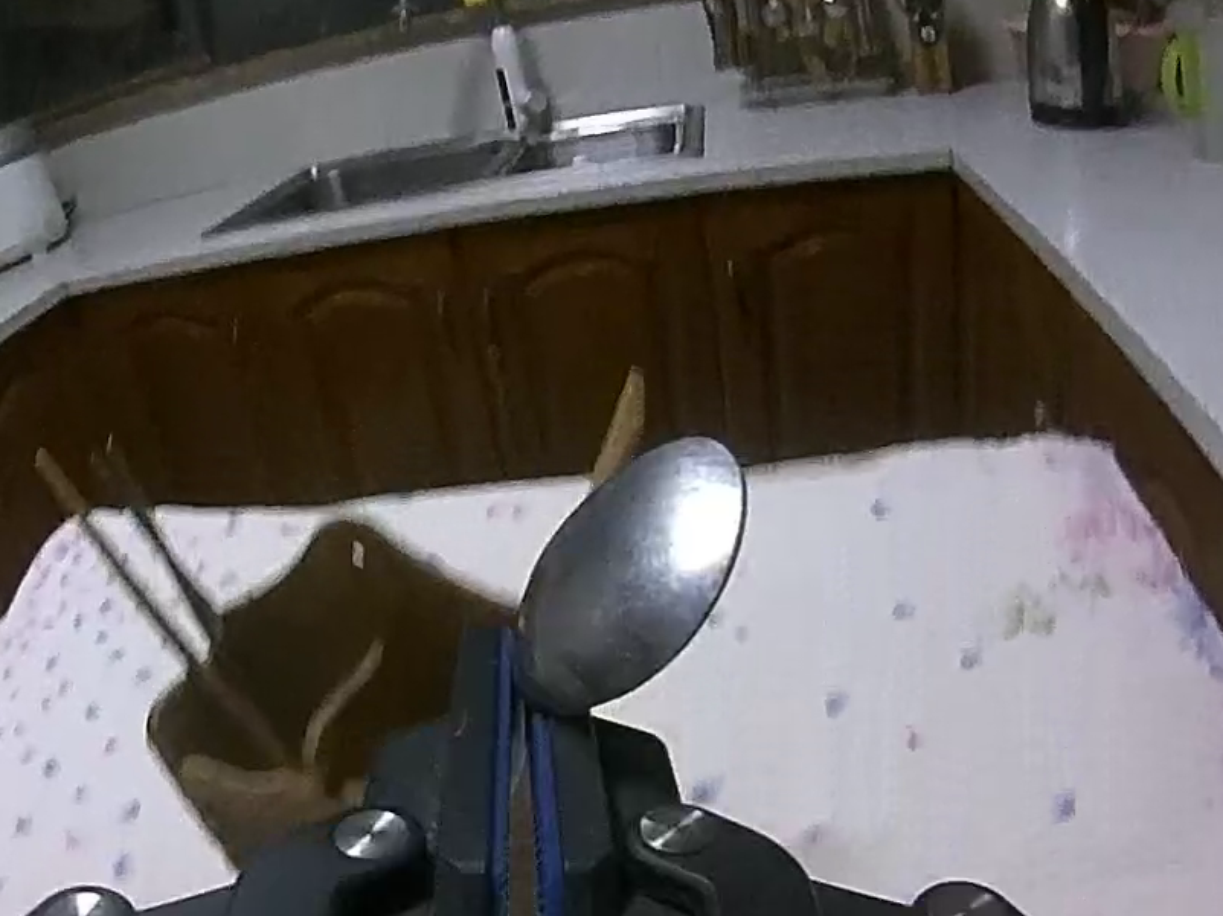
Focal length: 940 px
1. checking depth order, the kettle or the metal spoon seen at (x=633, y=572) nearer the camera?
metal spoon
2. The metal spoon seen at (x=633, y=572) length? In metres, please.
0.036
